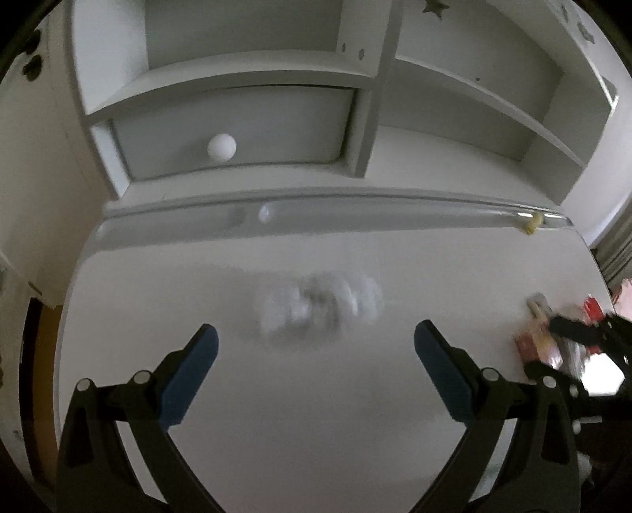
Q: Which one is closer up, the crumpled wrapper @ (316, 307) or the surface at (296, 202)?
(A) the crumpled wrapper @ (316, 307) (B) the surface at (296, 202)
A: (A) the crumpled wrapper @ (316, 307)
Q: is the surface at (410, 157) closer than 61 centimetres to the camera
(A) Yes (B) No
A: (A) Yes
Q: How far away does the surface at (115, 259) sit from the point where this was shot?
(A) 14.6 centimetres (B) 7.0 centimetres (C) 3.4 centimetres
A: (A) 14.6 centimetres
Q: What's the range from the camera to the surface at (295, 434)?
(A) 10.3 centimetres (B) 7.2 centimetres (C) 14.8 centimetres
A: (A) 10.3 centimetres
